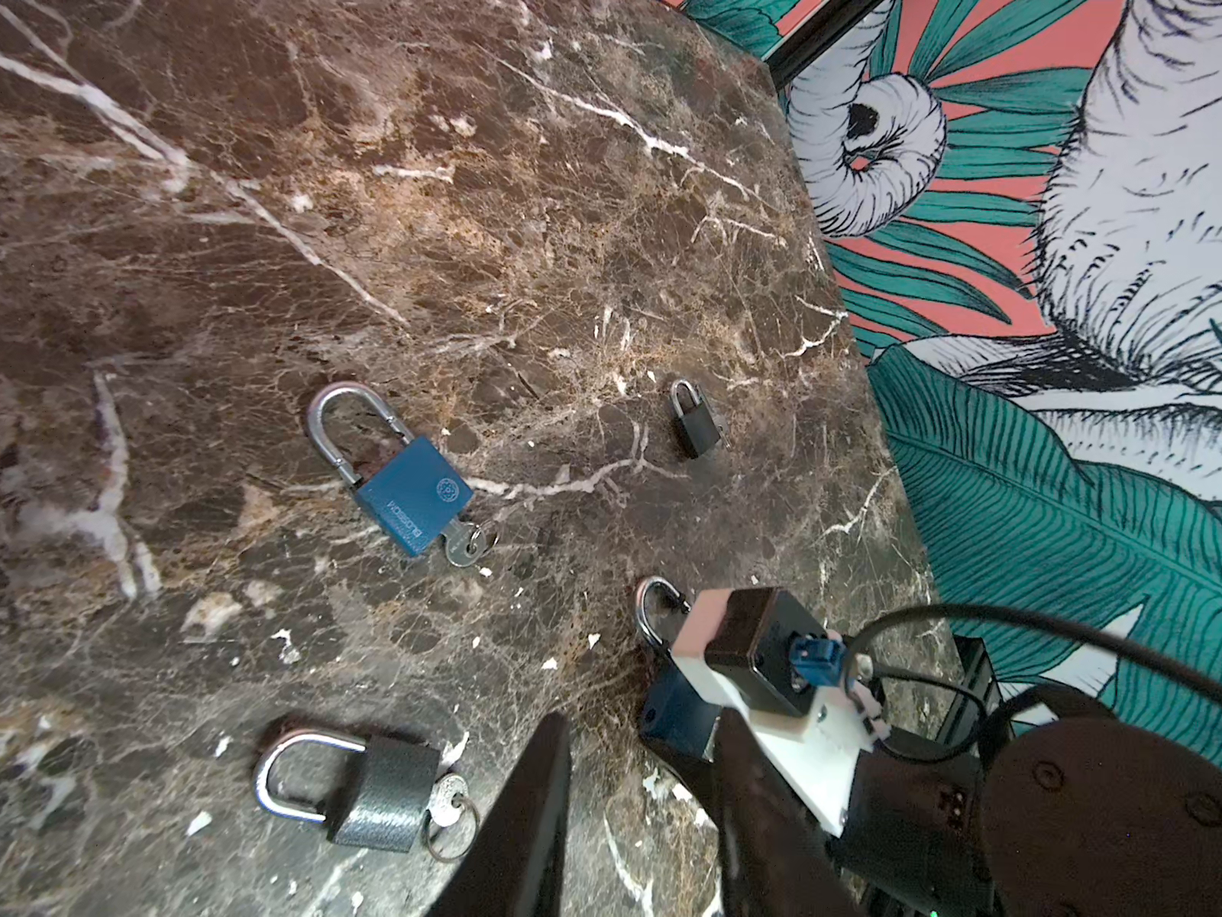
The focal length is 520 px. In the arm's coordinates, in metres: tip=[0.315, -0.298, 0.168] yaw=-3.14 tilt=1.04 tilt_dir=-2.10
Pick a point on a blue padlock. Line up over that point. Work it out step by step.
Blue padlock: pixel (413, 498)
Going straight down, the gripper lands at: (368, 698)
Error right in the picture ~ 0.001 m
Error up in the picture ~ 0.072 m
Picture right, in the arm's axes = (cos(yaw), sin(yaw)) = (cos(-3.14), sin(-3.14)) = (-1.000, -0.002)
Picture up, in the arm's axes = (-sin(yaw), cos(yaw)) = (0.002, -1.000)
Move = error right * picture right + error up * picture up = 0.001 * (-1.000, -0.002) + 0.072 * (0.002, -1.000) = (-0.001, -0.072) m
New position = tip + move = (0.315, -0.298) + (-0.001, -0.072) = (0.314, -0.370) m
Distance to move = sqrt((-0.001)**2 + (-0.072)**2) = 0.072 m
Lined up before the move (within 0.02 m)? 0.072 >= 0.02, so no
